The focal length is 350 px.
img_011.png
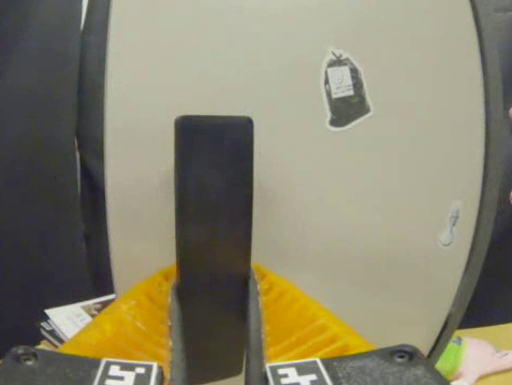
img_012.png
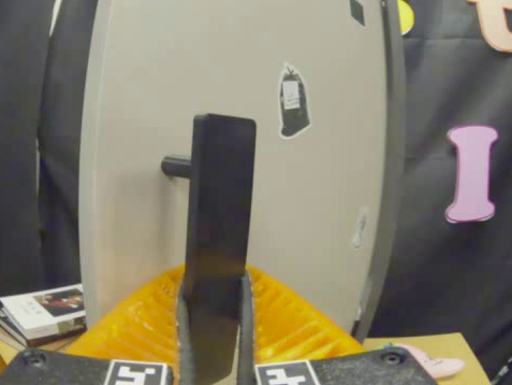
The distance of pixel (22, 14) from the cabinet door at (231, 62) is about 109.2 centimeters.
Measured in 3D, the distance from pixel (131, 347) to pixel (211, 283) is 4.9 centimeters.
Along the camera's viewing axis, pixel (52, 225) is 95.2 centimeters out.
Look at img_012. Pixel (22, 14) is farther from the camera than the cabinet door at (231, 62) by 60.2 centimeters.
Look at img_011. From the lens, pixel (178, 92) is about 14.4 centimeters away.
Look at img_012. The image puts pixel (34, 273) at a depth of 92.8 centimeters.
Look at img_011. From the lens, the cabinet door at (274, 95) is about 16.4 centimeters away.
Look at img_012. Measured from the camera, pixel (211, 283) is 13.6 centimeters away.
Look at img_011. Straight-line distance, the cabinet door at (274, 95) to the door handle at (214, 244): 8.7 centimeters.
